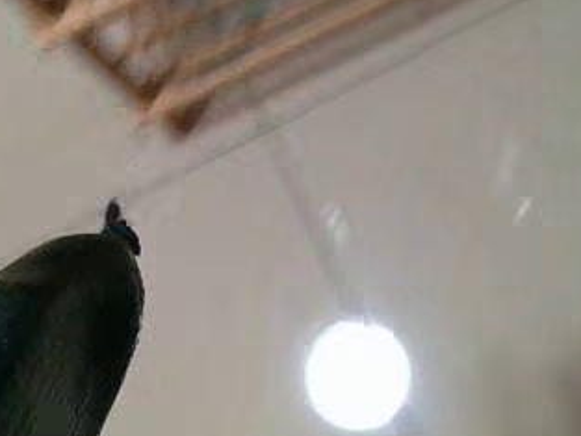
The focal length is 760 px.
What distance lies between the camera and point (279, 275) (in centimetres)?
75.7

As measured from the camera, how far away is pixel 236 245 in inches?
30.49

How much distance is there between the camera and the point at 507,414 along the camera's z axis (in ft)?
2.226

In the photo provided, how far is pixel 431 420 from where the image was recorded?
2.274 ft

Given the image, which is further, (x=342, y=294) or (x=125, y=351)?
(x=342, y=294)

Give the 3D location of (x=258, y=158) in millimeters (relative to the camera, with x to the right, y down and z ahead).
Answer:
(-33, -63, 791)

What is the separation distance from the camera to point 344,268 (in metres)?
0.744

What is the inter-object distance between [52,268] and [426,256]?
26.32 inches

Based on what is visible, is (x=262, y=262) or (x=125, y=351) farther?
(x=262, y=262)

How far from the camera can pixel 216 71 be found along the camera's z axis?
2.550 feet

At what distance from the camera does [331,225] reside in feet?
2.482

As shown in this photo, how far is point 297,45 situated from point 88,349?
0.724m

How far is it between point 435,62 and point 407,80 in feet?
0.119

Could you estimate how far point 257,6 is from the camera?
2.614 ft

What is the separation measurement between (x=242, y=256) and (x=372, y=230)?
136 millimetres

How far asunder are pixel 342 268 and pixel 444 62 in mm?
244

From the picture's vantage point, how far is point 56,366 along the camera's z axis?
0.245 feet

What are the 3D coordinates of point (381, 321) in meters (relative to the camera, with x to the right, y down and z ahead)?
(0.088, 0.100, 0.723)

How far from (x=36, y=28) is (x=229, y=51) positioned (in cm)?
27.1

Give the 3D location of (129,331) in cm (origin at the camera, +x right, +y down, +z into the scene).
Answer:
(-2.1, 1.4, 9.6)
